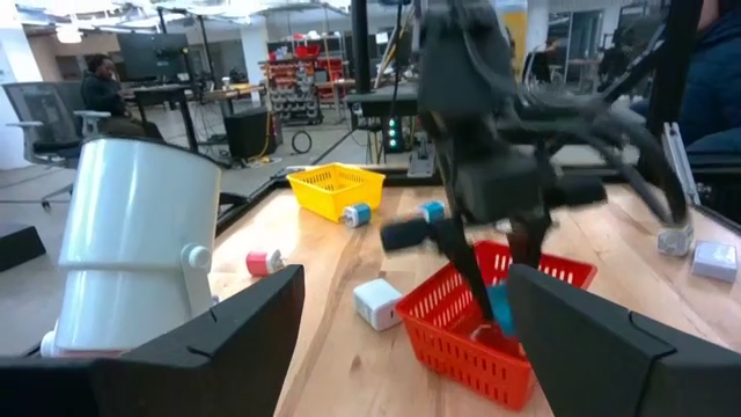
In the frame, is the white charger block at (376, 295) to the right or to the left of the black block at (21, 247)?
Right.
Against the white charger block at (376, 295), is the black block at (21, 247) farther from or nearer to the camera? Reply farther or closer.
Farther.
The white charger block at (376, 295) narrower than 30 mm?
No.
